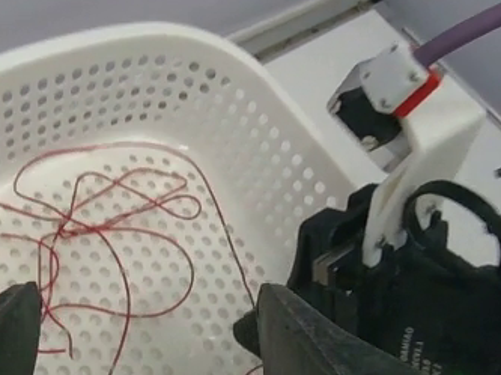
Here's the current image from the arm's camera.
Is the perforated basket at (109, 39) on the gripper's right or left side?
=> left
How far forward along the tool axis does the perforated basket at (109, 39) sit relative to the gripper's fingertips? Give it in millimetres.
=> around 224 mm
